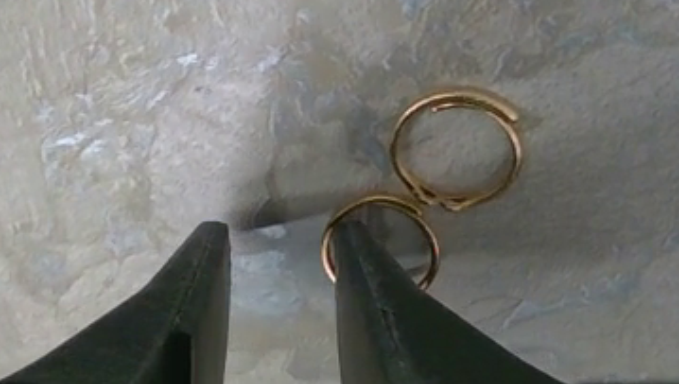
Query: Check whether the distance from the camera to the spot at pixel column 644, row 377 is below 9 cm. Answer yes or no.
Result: No
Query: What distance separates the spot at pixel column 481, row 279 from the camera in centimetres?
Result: 15.3
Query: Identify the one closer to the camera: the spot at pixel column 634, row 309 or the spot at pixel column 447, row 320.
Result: spot at pixel column 447, row 320
